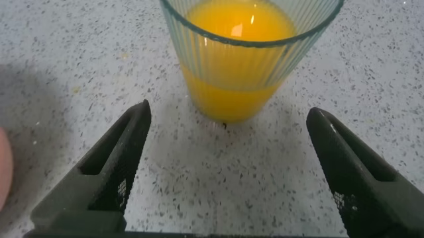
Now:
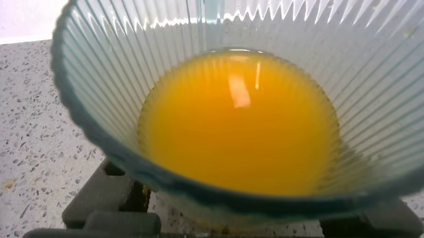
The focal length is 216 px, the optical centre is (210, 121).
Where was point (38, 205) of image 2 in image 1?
[98, 103]
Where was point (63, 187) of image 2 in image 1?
[113, 93]
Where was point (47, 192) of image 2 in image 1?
[103, 95]
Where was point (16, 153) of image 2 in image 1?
[75, 70]
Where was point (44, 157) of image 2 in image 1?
[95, 73]
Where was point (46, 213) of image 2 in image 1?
[105, 108]
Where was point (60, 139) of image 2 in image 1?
[105, 61]
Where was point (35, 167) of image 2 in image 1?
[91, 80]
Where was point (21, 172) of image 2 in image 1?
[82, 82]
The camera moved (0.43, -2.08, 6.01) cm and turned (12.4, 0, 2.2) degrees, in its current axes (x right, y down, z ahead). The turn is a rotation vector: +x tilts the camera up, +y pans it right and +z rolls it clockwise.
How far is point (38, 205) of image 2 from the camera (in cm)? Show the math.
In image 1: (98, 103)
Lens distortion: small
Without the rotation = (98, 103) rotated by (-12.4, 0, -2.2) degrees = (97, 154)
Shift in x = 97 - 38 = 59 px
Pixels from centre = 97 - 210 = -113 px
Depth = (focal length * move right - pixels from centre * move ahead) / shift = (216 * 0.43 - (-113) * 6.01) / 59 = (92.88 - (-679.13)) / 59 = 772.01 / 59 = 13.1 cm
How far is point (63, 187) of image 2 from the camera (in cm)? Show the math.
In image 1: (113, 93)
Lens distortion: small
Without the rotation = (113, 93) rotated by (-12.4, 0, -2.2) degrees = (113, 144)
Shift in x = 113 - 63 = 50 px
Pixels from centre = 113 - 210 = -97 px
Depth = (focal length * move right - pixels from centre * move ahead) / shift = (216 * 0.43 - (-97) * 6.01) / 50 = (92.88 - (-582.97)) / 50 = 675.85 / 50 = 13.5 cm
